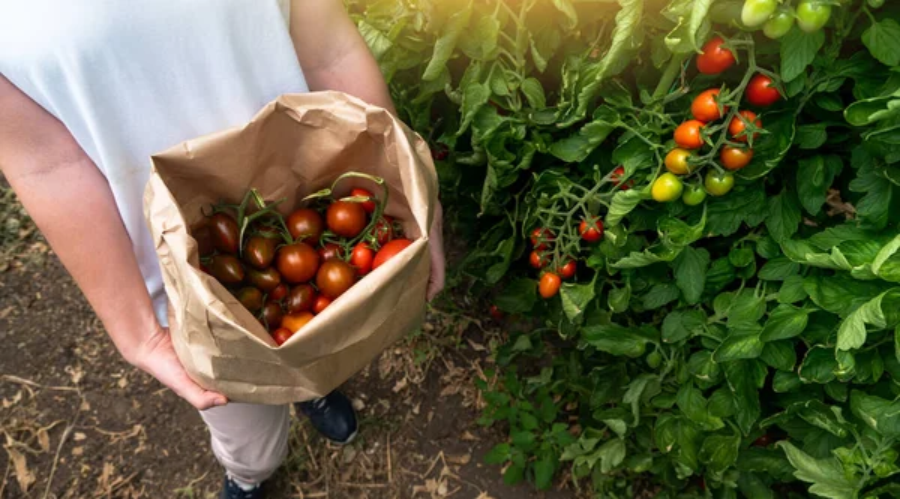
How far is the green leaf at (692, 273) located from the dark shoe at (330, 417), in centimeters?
I get 72.7 centimeters.
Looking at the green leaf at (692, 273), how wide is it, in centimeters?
About 3.7 centimeters, judging by the image.
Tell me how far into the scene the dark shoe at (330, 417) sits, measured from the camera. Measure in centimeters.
The depth is 152.0 centimeters.
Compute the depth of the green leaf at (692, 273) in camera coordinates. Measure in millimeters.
Estimated at 1069 millimeters.
